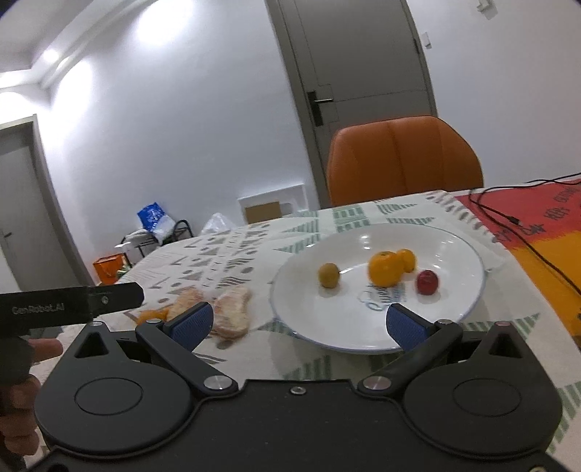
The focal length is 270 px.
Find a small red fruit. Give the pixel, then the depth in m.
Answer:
[427,282], 0.233 m

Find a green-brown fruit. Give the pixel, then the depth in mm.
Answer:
(329, 275), 288 mm

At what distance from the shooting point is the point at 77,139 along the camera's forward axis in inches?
68.06

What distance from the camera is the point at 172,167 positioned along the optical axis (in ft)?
5.85

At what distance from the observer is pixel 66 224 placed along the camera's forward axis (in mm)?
1929

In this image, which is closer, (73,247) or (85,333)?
(85,333)

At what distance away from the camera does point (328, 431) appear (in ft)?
0.14

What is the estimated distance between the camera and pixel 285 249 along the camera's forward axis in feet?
1.36

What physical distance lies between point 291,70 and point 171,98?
860mm

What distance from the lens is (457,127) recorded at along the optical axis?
1.22 meters

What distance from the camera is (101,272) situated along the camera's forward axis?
2.11 metres

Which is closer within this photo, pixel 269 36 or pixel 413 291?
pixel 413 291

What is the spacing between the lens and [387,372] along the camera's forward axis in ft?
0.20

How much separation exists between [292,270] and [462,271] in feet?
0.58

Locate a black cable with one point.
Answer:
(523, 236)

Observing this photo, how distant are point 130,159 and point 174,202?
0.54 m

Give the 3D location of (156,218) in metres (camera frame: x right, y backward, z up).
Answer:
(-1.054, -1.819, 0.157)

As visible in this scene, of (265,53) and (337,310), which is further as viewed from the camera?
(265,53)

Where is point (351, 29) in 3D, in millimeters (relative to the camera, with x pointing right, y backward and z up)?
(328, -1287, 1302)

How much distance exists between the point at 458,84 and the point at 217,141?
150.8cm

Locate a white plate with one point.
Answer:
(454,312)
